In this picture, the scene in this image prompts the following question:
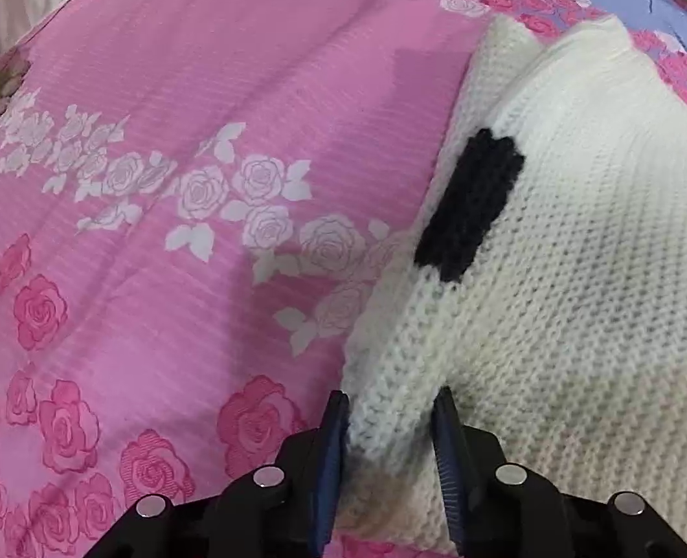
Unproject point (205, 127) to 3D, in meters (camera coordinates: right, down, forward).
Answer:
(-0.072, -0.077, 0.185)

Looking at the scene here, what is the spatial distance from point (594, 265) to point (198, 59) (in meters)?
0.242

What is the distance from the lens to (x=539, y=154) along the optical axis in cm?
13.4

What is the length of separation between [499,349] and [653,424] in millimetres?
59

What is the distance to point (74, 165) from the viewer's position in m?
0.188

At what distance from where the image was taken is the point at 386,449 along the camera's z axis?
0.337 ft

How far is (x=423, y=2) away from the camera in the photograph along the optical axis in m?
0.222

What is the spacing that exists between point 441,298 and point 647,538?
8.5cm

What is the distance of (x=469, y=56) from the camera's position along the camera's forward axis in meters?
0.198

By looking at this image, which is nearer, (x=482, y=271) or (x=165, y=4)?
(x=482, y=271)

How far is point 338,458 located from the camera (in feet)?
0.311

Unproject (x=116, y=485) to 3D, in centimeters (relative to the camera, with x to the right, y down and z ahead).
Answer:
(-9.3, 7.9, 12.4)

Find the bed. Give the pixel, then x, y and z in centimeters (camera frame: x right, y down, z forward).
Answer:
[143, 150], at (-10.7, -6.8, 18.4)

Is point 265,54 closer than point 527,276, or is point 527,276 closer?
point 527,276

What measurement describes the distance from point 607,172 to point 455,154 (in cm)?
7.2

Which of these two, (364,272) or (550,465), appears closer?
(550,465)

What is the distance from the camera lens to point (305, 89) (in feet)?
0.571

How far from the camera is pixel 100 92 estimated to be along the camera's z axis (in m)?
0.214

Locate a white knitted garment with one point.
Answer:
[648, 279]
